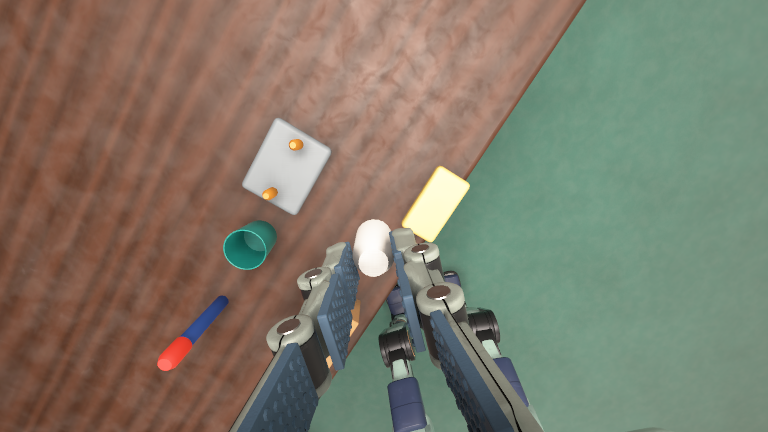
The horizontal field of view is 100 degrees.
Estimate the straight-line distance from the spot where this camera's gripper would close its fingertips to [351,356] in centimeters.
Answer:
152.0

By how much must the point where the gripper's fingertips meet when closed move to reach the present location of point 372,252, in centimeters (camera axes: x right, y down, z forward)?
(-0.1, -0.9, 0.5)

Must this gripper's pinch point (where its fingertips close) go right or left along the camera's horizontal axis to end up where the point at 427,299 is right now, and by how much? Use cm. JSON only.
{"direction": "right", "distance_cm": 1.9}

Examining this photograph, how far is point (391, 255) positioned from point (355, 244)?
0.071 feet

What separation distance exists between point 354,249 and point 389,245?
20 mm

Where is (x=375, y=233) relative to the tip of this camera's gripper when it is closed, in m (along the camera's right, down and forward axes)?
(0.000, -0.018, 0.018)

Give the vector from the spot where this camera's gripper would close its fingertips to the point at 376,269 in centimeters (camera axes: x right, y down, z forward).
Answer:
(0.1, 0.0, 0.7)

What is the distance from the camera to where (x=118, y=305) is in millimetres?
640

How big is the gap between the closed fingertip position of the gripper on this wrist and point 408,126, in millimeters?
443

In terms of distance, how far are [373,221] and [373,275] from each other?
44 mm

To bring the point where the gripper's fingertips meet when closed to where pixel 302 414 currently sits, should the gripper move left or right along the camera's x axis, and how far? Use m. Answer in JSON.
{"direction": "left", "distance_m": 0.019}

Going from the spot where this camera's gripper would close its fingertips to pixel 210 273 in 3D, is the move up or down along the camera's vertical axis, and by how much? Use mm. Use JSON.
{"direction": "down", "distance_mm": 83}

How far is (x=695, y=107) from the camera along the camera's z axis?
129.1cm

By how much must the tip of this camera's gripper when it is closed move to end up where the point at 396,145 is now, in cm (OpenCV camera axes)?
(2.7, -15.3, 40.7)

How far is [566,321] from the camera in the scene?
1.521 m

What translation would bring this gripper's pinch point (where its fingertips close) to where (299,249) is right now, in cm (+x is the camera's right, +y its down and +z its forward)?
(-15.6, 3.5, 45.2)

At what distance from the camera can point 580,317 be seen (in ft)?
4.979

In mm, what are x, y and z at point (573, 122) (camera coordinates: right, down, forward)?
(753, -372, 1294)

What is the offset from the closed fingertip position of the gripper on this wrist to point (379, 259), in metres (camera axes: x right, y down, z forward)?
(0.003, -0.005, 0.006)

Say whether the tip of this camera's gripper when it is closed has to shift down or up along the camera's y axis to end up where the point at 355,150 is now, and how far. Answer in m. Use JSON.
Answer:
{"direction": "up", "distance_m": 0.144}
